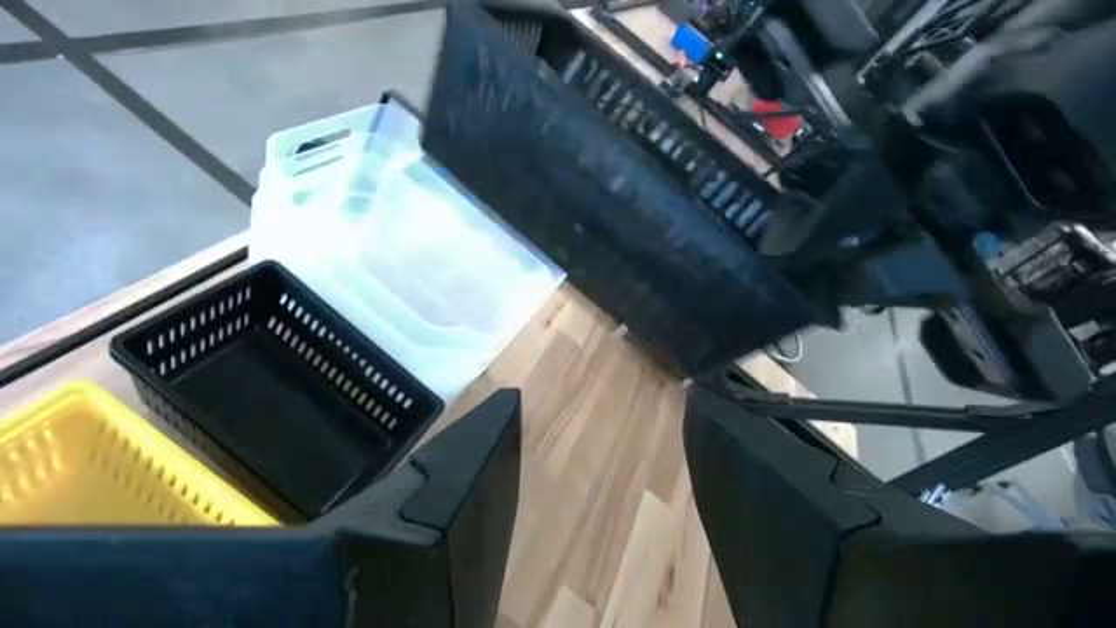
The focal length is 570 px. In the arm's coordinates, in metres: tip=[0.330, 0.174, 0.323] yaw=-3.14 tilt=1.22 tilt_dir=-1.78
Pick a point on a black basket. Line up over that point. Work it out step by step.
Black basket: pixel (304, 410)
Spot straight below the gripper: below the picture
Offset right in the picture ≈ -0.051 m
Offset up in the picture ≈ 0.195 m
Picture right, in the arm's axes = (cos(yaw), sin(yaw)) = (cos(-3.14), sin(-3.14)) = (-1.000, -0.002)
Picture up, in the arm's axes = (-sin(yaw), cos(yaw)) = (0.002, -1.000)
Move = offset right × picture right + offset up × picture up = -0.051 × (-1.000, -0.002) + 0.195 × (0.002, -1.000) = (0.051, -0.195) m
Goal = tip + move = (0.330, 0.174) + (0.051, -0.195) = (0.381, -0.021) m
Length of the move = √(0.051² + (-0.195)²) = 0.202 m
Lined up before moving (within 0.02 m)? 0.202 ≥ 0.02, so no
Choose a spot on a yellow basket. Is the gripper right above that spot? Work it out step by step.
Yellow basket: pixel (95, 471)
Spot straight below the gripper: below the picture
Offset right in the picture ≈ -0.139 m
Offset up in the picture ≈ 0.098 m
Picture right, in the arm's axes = (cos(yaw), sin(yaw)) = (cos(-3.14), sin(-3.14)) = (-1.000, -0.002)
Picture up, in the arm's axes = (-sin(yaw), cos(yaw)) = (0.002, -1.000)
Move = offset right × picture right + offset up × picture up = -0.139 × (-1.000, -0.002) + 0.098 × (0.002, -1.000) = (0.139, -0.098) m
Goal = tip + move = (0.330, 0.174) + (0.139, -0.098) = (0.469, 0.076) m
Length of the move = √(0.139² + (-0.098)²) = 0.170 m
Lined up (within 0.02 m)? 0.170 ≥ 0.02, so no
